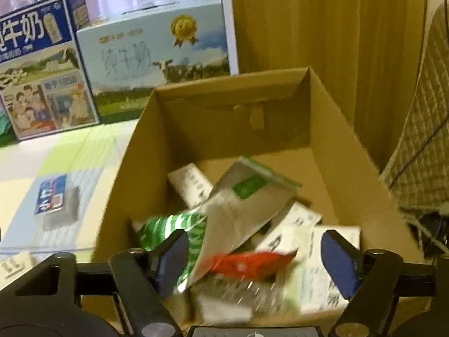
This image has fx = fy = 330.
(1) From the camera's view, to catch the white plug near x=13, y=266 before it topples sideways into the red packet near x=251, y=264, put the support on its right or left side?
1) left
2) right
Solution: 2) right
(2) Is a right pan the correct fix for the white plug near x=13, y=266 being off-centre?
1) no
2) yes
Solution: 1) no
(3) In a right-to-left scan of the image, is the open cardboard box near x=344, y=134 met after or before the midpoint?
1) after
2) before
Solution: 2) before
